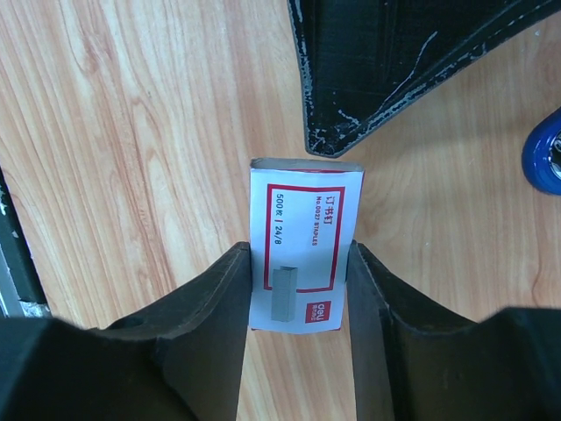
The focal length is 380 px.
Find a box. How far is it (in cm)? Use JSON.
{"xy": [304, 201], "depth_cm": 12.8}
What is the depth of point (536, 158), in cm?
16.9
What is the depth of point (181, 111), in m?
0.174
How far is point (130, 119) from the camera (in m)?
0.175
